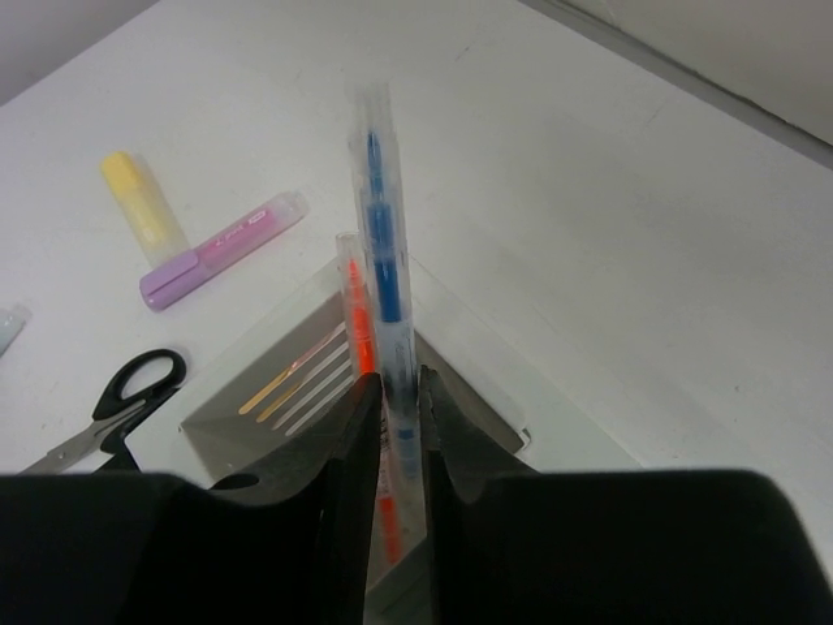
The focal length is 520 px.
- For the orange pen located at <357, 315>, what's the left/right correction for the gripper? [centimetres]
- 1.4 cm left
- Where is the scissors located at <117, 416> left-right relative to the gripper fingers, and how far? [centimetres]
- 17.3 cm left
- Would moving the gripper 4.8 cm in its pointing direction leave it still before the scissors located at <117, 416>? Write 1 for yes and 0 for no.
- 1
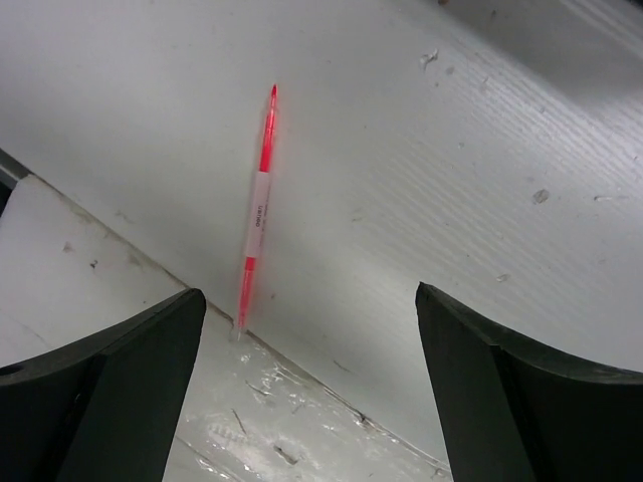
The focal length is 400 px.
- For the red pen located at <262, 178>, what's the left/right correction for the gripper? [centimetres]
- 2.8 cm left
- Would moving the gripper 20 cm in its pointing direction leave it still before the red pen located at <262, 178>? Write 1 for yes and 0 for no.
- 0
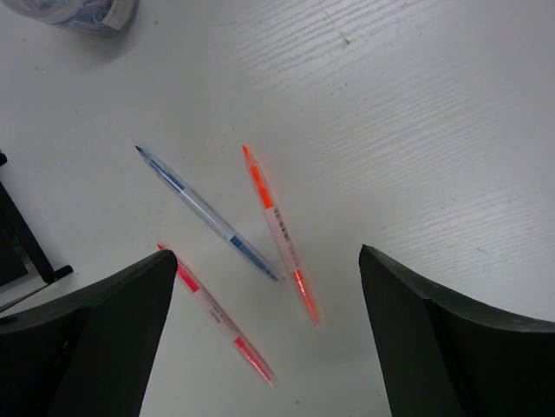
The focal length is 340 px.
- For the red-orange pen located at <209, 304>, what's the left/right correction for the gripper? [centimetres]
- 4.9 cm left
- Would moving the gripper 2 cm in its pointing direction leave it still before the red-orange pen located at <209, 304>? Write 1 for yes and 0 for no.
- 1
